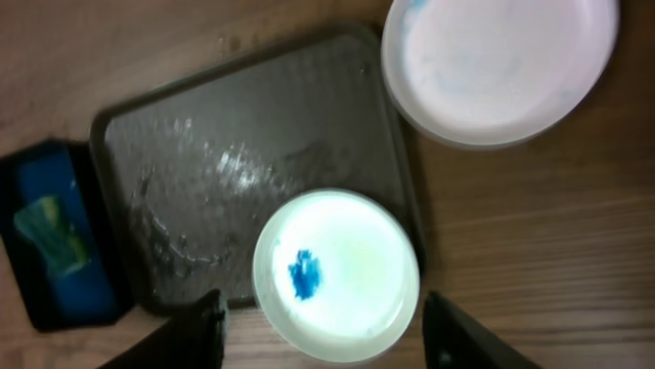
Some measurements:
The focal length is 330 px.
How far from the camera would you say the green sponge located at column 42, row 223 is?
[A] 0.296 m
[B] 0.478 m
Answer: B
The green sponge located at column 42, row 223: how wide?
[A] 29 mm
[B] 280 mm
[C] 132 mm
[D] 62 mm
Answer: D
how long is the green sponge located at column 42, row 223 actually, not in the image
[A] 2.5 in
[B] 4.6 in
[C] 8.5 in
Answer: B
